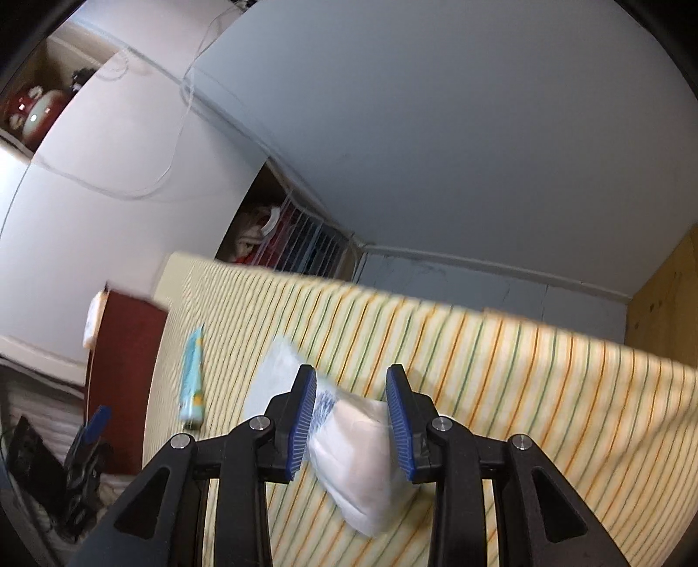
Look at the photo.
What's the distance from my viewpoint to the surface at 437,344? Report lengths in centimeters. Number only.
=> 12
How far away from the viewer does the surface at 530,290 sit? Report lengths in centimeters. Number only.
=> 63
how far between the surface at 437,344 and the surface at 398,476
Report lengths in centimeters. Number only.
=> 6
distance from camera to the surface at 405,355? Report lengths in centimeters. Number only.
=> 13
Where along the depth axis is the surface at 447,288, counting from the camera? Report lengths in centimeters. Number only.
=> 78
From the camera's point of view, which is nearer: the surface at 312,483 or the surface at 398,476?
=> surface at 398,476
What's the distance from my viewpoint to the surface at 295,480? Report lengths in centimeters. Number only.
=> 13
